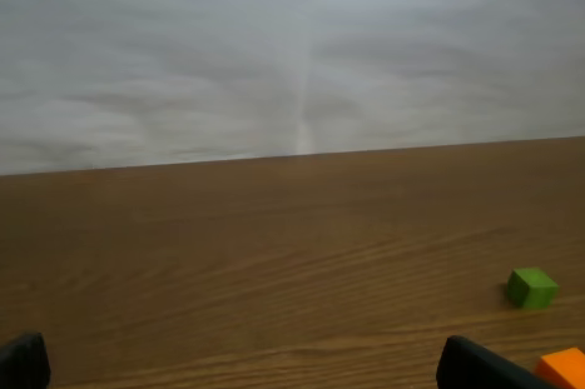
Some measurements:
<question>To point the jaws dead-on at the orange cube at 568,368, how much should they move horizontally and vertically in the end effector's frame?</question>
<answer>18.2 centimeters to the right / 10.5 centimeters down</answer>
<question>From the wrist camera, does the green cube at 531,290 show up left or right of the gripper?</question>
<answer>right</answer>
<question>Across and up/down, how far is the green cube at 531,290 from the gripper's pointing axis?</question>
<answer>25.3 centimeters to the right / 14.6 centimeters down</answer>
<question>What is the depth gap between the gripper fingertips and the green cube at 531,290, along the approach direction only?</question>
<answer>around 22.3 centimeters</answer>
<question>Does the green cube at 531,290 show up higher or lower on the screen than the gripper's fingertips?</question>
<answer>higher</answer>
